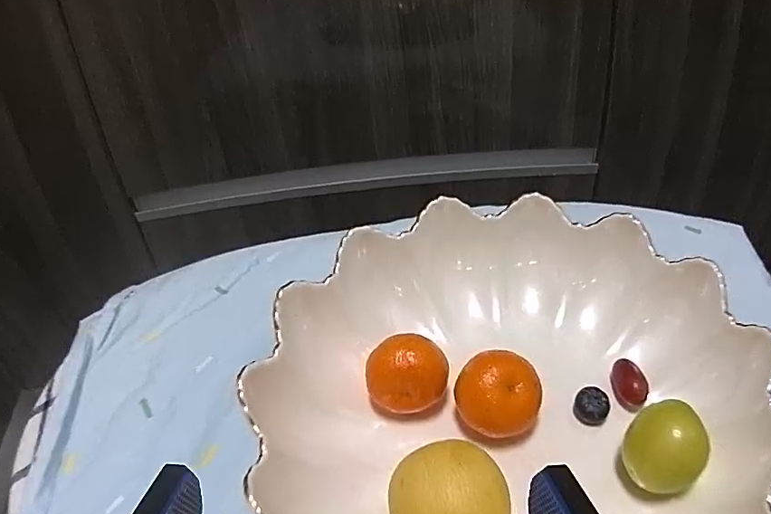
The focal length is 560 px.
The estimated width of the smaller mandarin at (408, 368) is 0.044 metres.
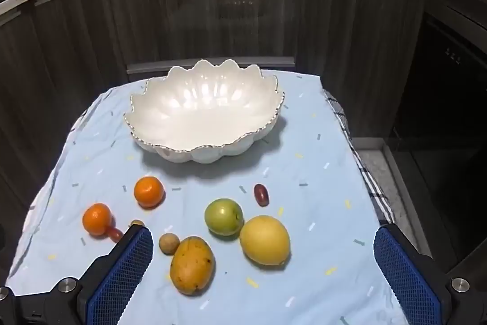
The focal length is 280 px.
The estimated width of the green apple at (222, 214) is 0.046 metres.
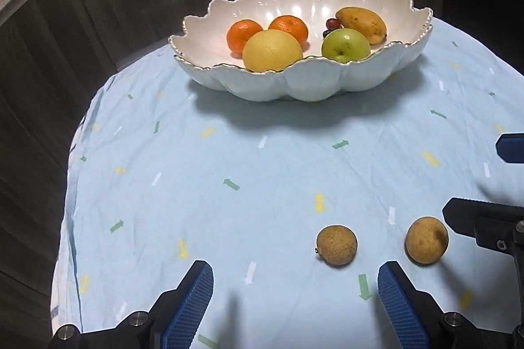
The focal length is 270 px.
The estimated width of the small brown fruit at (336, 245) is 0.022 metres.
